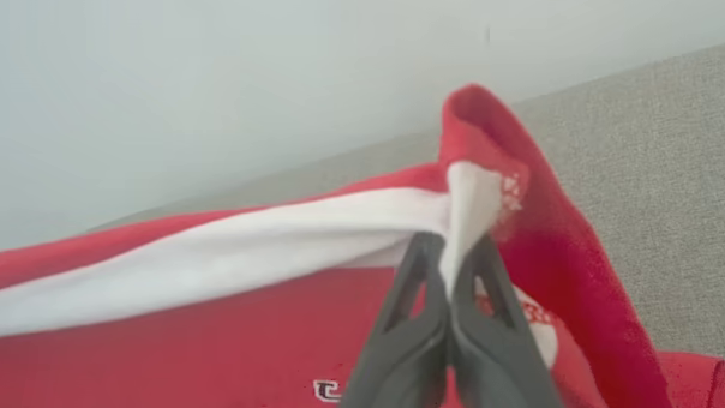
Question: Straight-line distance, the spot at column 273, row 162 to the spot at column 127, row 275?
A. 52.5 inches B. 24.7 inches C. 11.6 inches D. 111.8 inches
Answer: B

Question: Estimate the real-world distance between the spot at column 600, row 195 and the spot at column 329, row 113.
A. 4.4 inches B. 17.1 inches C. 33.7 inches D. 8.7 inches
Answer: B

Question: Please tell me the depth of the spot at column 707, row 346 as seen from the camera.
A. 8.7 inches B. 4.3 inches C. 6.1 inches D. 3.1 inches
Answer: A

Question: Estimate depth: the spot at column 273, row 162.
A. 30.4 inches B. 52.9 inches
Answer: A

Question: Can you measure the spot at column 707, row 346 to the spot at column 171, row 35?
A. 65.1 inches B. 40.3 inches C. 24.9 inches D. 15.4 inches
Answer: C

